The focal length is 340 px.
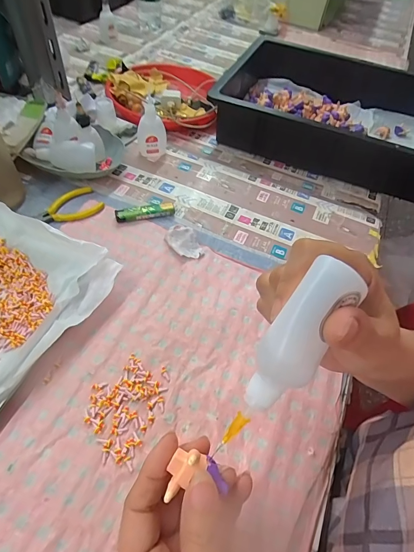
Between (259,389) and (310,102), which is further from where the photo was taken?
(310,102)

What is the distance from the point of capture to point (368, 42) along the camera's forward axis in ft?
3.667

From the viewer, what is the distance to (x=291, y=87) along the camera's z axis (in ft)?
2.506

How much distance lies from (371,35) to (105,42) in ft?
2.976

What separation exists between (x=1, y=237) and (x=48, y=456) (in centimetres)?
25.9

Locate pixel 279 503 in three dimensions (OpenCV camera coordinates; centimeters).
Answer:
(6.2, 19.5, 29.1)

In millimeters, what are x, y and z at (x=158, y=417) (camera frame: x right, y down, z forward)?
(-46, 135, 323)

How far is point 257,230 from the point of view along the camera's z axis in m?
0.484

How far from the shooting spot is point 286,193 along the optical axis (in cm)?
53.4

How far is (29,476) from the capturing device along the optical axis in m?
0.290

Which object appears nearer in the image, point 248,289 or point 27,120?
point 248,289

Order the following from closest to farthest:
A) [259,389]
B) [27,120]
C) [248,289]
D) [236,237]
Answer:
1. [259,389]
2. [248,289]
3. [236,237]
4. [27,120]

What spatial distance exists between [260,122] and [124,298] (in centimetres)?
38.1

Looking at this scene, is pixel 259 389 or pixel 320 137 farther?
pixel 320 137

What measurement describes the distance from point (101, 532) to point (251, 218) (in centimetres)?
39.7

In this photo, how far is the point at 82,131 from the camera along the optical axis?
510mm

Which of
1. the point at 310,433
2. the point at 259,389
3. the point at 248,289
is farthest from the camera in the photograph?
the point at 248,289

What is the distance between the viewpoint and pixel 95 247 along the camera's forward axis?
0.385 metres

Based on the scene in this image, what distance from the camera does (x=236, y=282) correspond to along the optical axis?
42.6 cm

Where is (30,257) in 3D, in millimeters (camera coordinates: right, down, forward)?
(-211, -23, 406)

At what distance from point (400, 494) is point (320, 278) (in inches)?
6.27

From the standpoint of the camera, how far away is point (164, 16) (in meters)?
1.042

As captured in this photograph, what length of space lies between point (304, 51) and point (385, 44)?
0.589m
